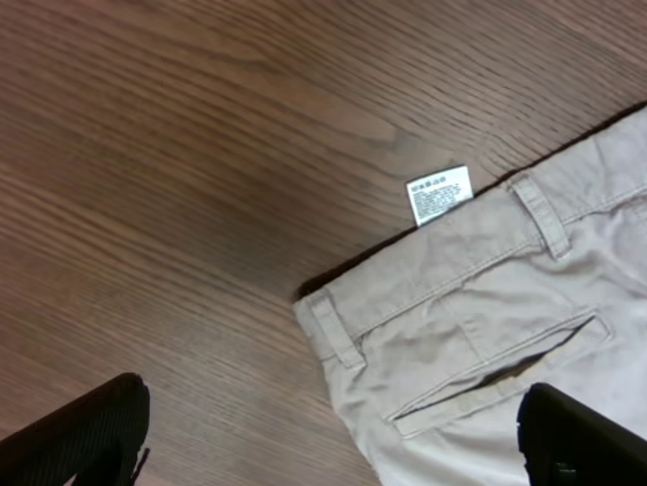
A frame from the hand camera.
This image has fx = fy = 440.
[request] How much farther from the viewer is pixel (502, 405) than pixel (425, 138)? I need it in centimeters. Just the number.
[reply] 3.8
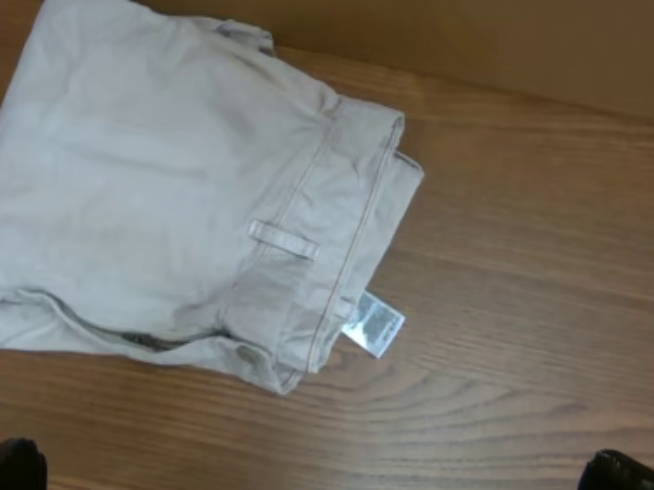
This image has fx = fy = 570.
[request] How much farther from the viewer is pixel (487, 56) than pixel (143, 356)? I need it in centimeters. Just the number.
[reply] 8.9
